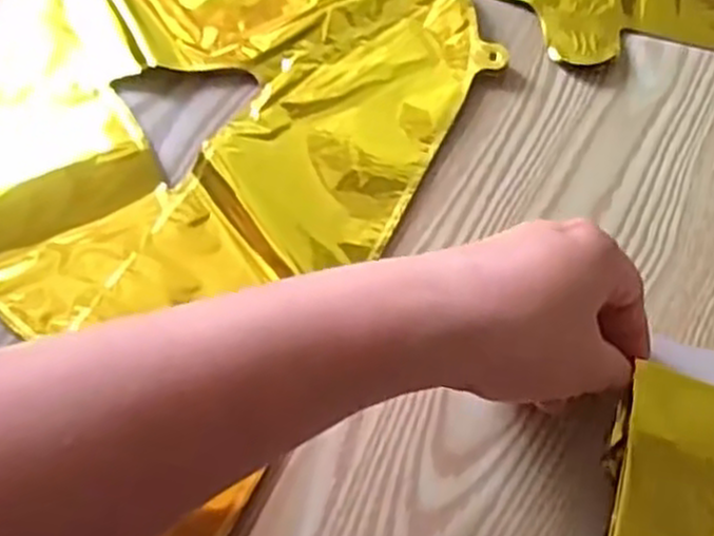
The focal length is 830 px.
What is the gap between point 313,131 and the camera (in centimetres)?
41.7

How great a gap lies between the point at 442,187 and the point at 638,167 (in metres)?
0.102

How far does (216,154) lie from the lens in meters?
0.406

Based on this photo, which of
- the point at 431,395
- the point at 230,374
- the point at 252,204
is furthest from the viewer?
the point at 252,204

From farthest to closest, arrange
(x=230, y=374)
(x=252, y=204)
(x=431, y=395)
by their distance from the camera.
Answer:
(x=252, y=204) > (x=431, y=395) > (x=230, y=374)

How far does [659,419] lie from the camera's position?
0.335 metres

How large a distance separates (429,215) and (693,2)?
21.5 cm

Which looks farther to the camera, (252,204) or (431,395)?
(252,204)

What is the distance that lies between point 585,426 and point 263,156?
197 millimetres

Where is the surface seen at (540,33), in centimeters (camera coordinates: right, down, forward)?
(10.2, -13.1, 44.4)

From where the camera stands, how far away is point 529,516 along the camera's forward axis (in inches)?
13.09

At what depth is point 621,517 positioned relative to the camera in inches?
12.39

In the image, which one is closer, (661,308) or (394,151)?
(661,308)

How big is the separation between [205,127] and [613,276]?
0.221 m

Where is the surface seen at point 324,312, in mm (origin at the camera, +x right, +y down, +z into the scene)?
(-9, 13, 244)

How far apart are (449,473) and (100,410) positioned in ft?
0.536

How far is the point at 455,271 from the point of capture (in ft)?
0.856

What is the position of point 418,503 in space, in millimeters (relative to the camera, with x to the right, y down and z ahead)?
(25, 93, 336)

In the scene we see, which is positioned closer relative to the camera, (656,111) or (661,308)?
(661,308)

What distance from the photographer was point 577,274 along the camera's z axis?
27.8 cm

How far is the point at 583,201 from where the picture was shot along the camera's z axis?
400 mm

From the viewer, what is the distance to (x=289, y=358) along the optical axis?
240 mm
